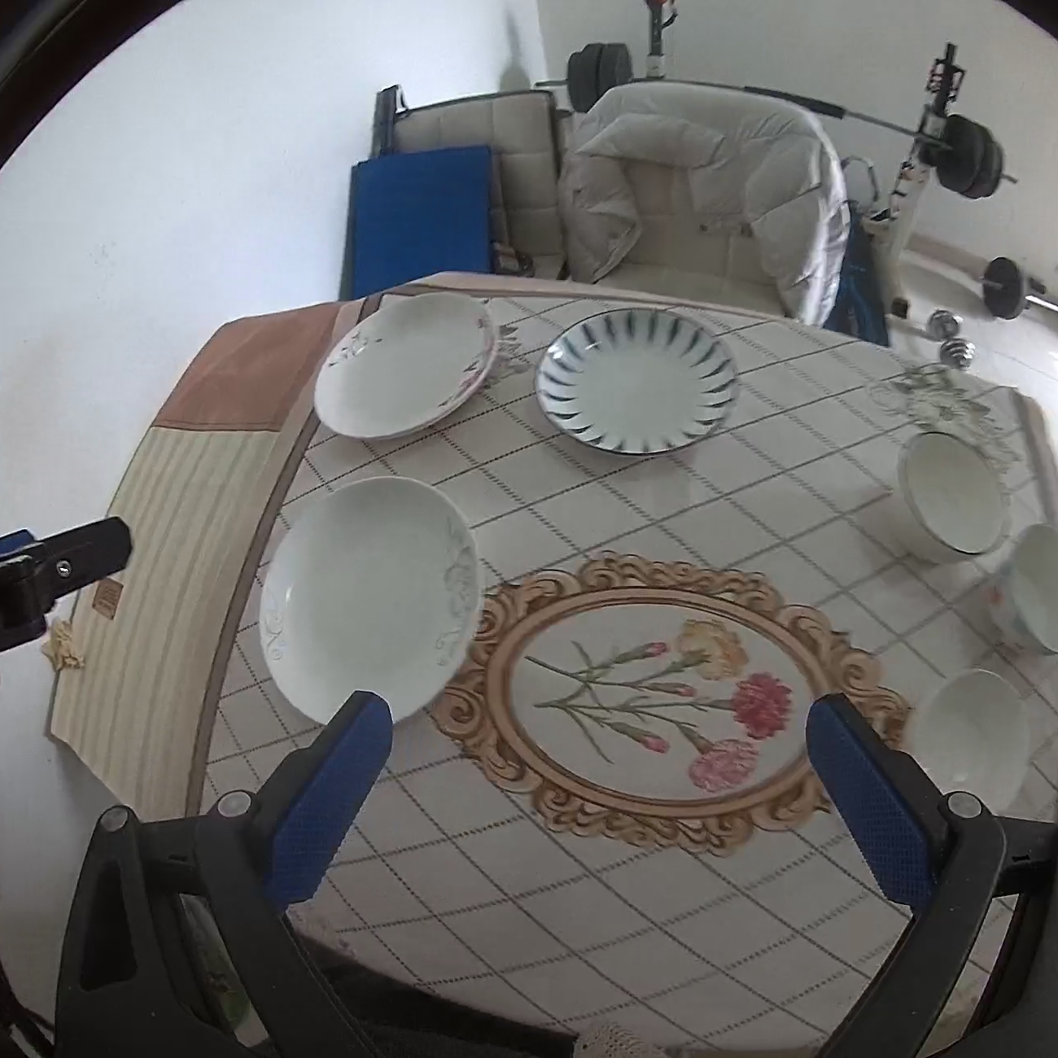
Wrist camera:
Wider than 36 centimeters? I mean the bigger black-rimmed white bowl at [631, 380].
no

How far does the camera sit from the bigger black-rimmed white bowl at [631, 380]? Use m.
Close to 0.444 meters.

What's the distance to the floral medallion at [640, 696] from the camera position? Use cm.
34.2 centimeters from the camera.

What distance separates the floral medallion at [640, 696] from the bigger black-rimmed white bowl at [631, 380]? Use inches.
They're about 10.9 inches apart.

